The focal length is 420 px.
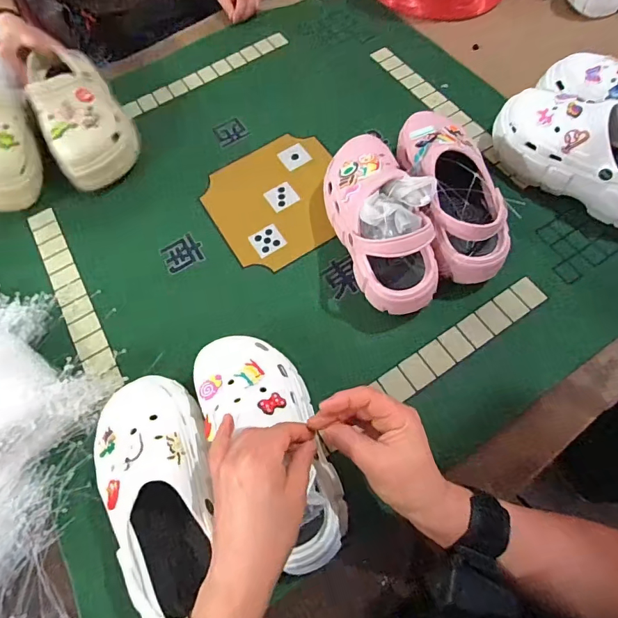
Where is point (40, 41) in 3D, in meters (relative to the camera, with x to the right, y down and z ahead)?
(-0.441, -0.441, 0.692)

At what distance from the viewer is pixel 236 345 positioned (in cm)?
49.2

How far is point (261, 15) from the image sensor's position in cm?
83.4

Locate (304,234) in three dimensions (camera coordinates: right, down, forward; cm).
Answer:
(-0.6, -10.9, 61.6)

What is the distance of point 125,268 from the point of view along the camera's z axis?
24.86 inches

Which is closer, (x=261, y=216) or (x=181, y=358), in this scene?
(x=181, y=358)

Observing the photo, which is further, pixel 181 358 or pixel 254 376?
pixel 181 358

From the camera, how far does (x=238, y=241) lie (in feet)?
2.053

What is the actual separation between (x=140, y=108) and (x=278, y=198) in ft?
1.119

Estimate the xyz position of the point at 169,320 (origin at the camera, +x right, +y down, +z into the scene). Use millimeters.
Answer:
(-188, 14, 591)

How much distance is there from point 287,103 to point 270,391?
55.0 cm

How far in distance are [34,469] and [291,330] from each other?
329mm

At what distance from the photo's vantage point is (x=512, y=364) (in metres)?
0.513

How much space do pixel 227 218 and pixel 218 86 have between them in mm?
306

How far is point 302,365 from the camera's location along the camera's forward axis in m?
0.556

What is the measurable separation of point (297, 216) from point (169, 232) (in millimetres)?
199

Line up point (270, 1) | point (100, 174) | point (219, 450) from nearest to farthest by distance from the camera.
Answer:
point (219, 450), point (100, 174), point (270, 1)

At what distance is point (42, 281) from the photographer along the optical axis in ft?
2.069

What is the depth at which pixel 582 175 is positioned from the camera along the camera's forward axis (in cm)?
54.4

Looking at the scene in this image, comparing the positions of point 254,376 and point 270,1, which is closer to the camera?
point 254,376

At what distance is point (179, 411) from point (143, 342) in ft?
0.474

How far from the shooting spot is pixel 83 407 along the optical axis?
52.0 centimetres

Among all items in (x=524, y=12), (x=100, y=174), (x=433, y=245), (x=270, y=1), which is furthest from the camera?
(x=270, y=1)
